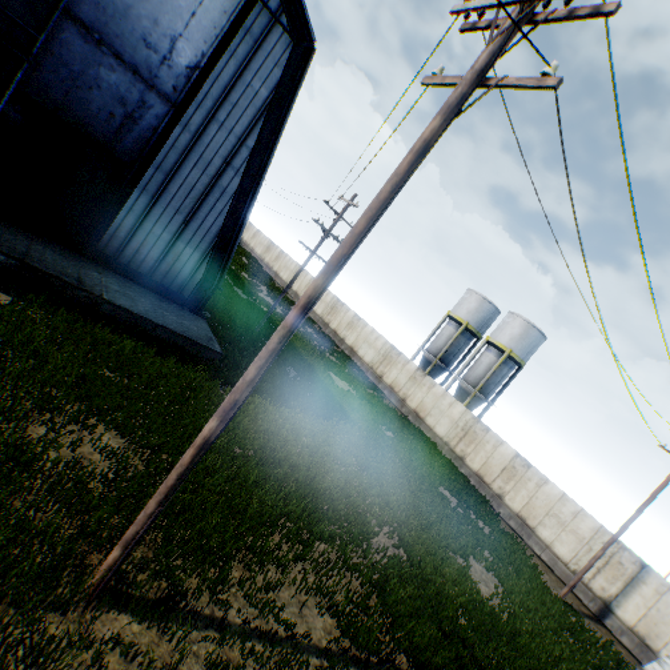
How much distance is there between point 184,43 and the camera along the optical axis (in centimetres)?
1483

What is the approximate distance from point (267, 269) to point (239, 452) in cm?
5120

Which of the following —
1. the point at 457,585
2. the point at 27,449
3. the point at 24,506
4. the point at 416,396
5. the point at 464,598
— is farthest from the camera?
the point at 416,396

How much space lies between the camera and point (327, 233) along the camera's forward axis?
2402 centimetres

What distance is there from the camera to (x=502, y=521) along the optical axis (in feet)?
81.3

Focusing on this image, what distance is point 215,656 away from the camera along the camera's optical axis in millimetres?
6275

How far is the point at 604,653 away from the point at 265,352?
64.4 ft

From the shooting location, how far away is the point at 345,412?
21598mm

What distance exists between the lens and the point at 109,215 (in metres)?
15.9

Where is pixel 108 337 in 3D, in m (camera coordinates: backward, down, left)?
(-12.68, 0.13, 6.41)

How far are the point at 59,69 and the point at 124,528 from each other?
1374cm

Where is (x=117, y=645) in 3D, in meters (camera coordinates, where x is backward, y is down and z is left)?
(-5.47, 4.02, 2.79)

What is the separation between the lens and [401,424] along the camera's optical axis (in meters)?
29.5

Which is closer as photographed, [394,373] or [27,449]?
[27,449]

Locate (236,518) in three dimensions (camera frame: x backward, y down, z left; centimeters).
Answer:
(-921, 402, 212)

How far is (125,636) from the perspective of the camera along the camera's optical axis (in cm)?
579

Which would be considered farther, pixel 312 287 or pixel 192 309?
pixel 192 309

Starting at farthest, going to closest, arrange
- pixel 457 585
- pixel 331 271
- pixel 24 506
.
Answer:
pixel 457 585
pixel 24 506
pixel 331 271

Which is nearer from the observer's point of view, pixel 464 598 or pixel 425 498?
pixel 464 598

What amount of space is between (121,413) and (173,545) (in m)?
3.77

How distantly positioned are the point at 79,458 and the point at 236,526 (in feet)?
10.6

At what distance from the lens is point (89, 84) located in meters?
14.3

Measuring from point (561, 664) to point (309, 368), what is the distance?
17.8 m
